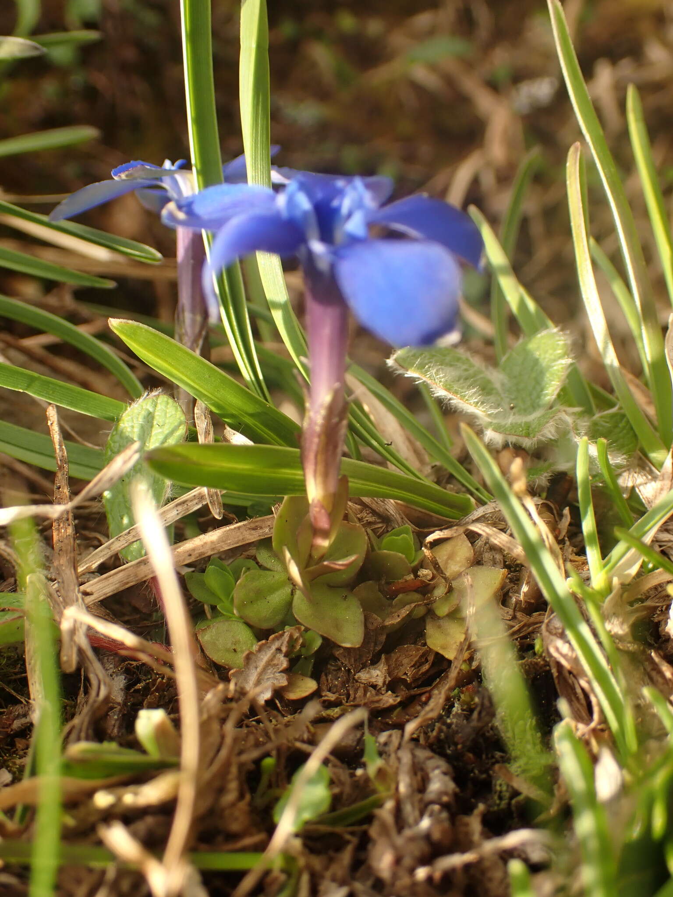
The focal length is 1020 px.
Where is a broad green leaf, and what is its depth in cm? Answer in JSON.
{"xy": [290, 476], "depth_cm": 8.7}
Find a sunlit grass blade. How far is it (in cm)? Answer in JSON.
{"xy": [559, 598], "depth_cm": 7.5}
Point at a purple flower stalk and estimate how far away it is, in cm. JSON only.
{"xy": [342, 279], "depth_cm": 6.7}
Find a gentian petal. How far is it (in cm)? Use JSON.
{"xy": [400, 288], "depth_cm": 6.5}
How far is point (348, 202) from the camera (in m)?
0.074
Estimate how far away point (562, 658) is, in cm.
8.0
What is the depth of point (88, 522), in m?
0.108
